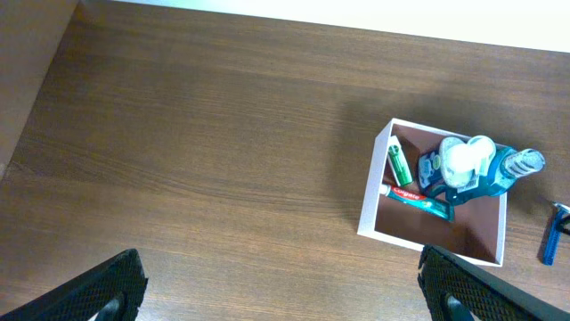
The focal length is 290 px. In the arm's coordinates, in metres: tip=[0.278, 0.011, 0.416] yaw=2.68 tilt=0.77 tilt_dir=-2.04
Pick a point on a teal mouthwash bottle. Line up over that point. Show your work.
Teal mouthwash bottle: at (515, 164)
Spot straight below the gripper: (284, 256)
Error right in the image: about 0.302 m
Error up in the image: about 0.116 m
Image right, in the arm's axes = (cos(yaw), sin(yaw)) = (cos(2.68), sin(2.68)) = (-0.895, 0.445)
Image up, in the arm's axes = (-sin(yaw), cos(yaw)) = (-0.445, -0.895)
Move = error right * image right + error up * image up = 0.302 * (-0.895, 0.445) + 0.116 * (-0.445, -0.895) = (-0.322, 0.031) m
Target = tip + move = (0.278, 0.011) + (-0.322, 0.031) = (-0.044, 0.042) m
Length of the move = sqrt((-0.322)^2 + 0.031^2) = 0.323 m
Lined up before the move (within 0.02 m)? 0.323 >= 0.02, so no
